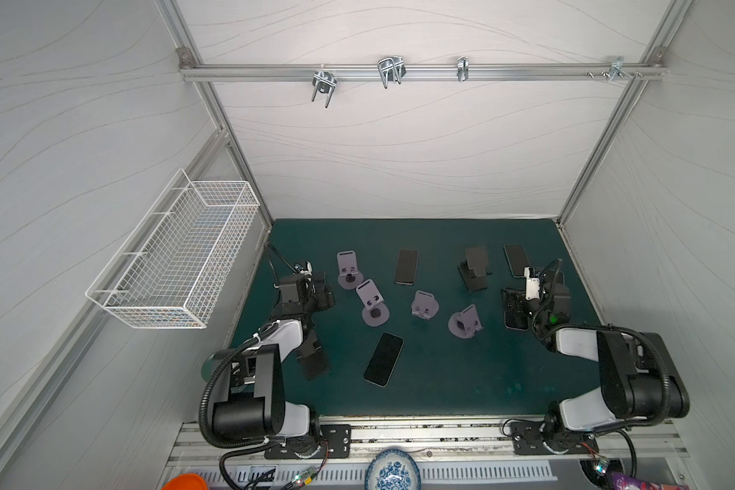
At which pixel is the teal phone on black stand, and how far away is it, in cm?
(321, 293), 84.6 cm
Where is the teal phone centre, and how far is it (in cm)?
(379, 371), 88.0 cm
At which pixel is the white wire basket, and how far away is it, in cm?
(171, 272), 69.2 cm
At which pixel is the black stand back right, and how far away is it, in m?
(474, 273), 0.992 m
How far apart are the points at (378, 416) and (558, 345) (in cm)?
47.6
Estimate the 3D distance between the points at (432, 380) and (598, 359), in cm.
46.0
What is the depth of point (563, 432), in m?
0.653
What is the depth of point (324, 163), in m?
1.070
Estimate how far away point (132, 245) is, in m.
0.634
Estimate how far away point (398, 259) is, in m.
1.113
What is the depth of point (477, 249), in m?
1.003
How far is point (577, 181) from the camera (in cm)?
113.8
